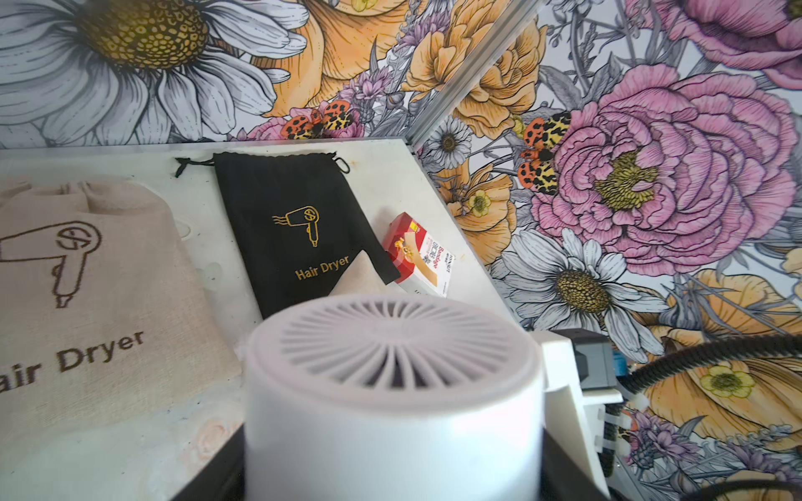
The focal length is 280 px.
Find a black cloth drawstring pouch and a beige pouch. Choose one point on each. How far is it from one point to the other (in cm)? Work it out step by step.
Black cloth drawstring pouch: at (299, 221), depth ≈ 43.2 cm
Beige pouch: at (112, 345), depth ≈ 21.1 cm
Offset in the image plane ≈ 12.3 cm
Depth offset = 43.2 - 21.1 = 22.1 cm
Total distance = √(offset in the image plane² + depth offset²) = √(12.3² + 22.1²) = 25.3 cm
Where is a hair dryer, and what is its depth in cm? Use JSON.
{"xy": [65, 242], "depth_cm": 21.1}
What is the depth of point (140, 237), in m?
0.249
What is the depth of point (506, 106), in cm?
63.5
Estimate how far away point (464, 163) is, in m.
0.733
